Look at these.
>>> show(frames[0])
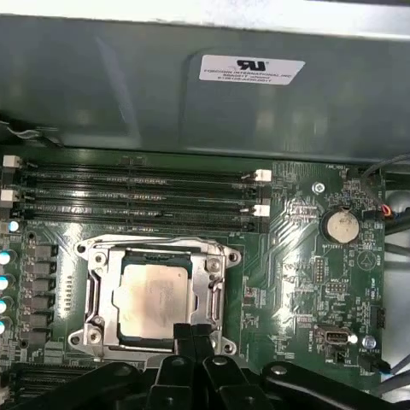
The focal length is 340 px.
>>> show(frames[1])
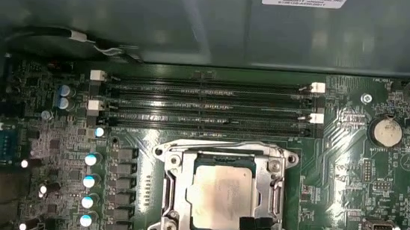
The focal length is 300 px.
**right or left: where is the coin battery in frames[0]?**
right

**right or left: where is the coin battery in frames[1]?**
right

